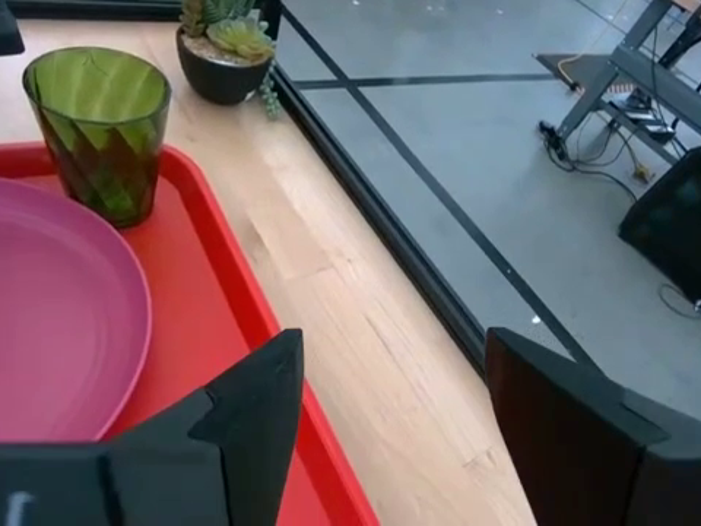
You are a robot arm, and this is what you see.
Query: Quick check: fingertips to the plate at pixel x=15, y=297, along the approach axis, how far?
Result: Approximately 19 cm.
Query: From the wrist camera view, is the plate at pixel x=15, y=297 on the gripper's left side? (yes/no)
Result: Yes
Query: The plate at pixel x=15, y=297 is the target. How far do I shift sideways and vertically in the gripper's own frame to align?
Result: Left by 24 cm; down by 8 cm.
